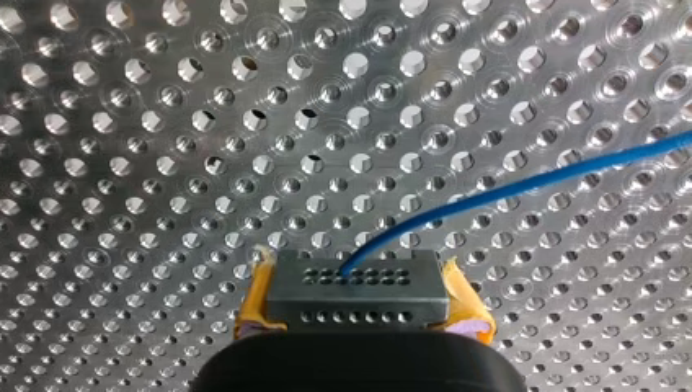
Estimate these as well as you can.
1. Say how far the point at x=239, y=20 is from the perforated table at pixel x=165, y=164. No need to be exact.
About 0.07 metres.
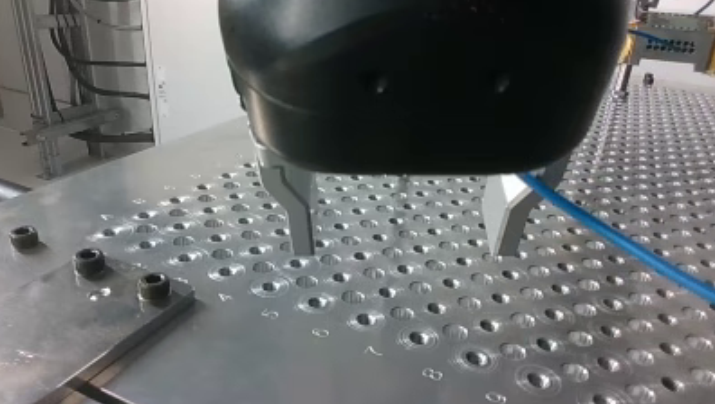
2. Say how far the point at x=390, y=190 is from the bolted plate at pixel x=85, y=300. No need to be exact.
About 0.17 metres.
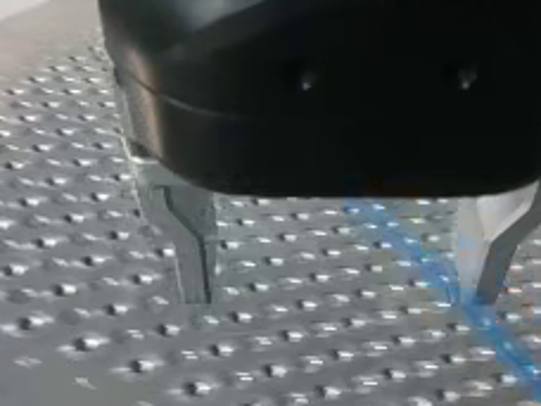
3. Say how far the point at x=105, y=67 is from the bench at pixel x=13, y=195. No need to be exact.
About 0.14 metres.
